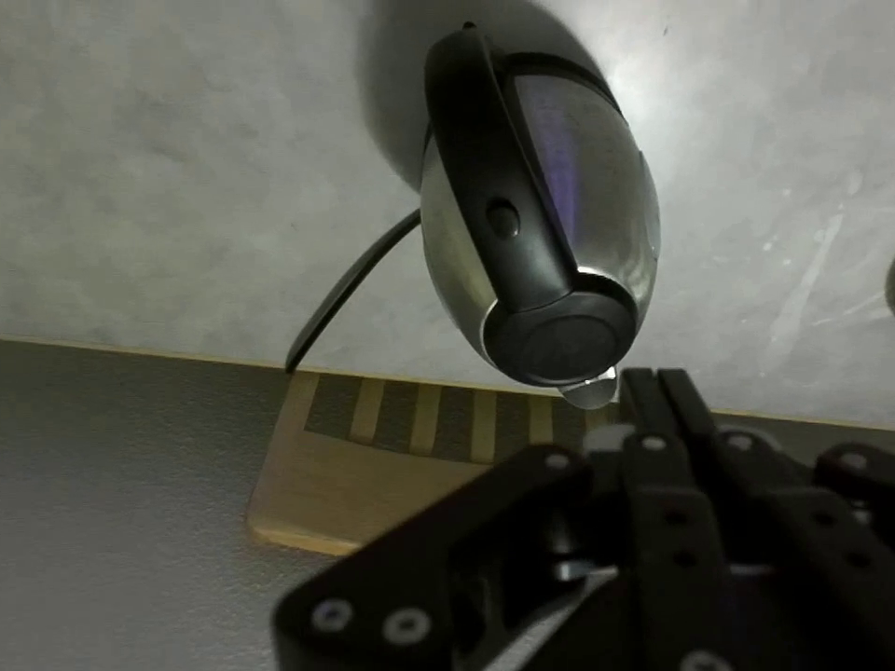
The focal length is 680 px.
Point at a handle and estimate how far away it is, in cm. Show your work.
Pixel: (470, 120)
Endpoints: (439, 42), (545, 303)
Span in the image = √((545 - 439)² + (303 - 42)²) = 282 px
True span ≈ 13.8 cm
Distance = focal length × true span / span in the image = 680 × 13.8 / 282 = 33.3 cm
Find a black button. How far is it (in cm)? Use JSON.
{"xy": [503, 218], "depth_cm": 31.5}
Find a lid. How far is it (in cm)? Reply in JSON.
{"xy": [562, 340], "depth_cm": 36.0}
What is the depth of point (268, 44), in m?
0.467
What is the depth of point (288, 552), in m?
0.695
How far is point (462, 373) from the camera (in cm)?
67.8
